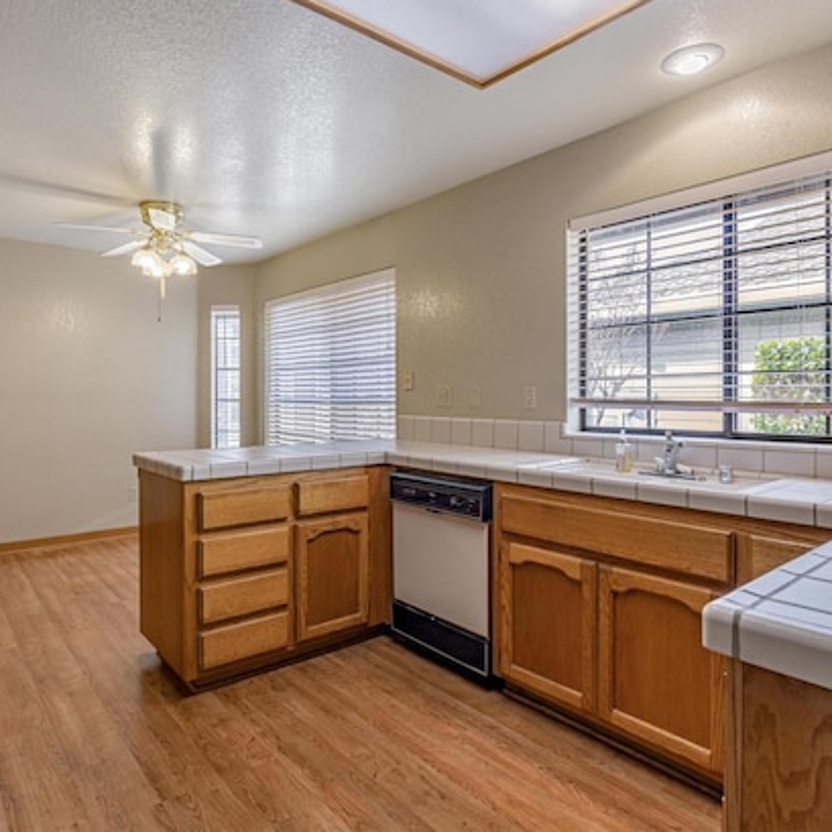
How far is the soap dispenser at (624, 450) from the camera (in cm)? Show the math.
Endpoints: (624, 428), (624, 472)
Physical size ≈ 17.4 cm
Apparent size = 472 - 428 = 44 px
Focal length ≈ 590 px
Depth = focal length · physical size / apparent size = 590 · 17.4 / 44 = 233.3 cm
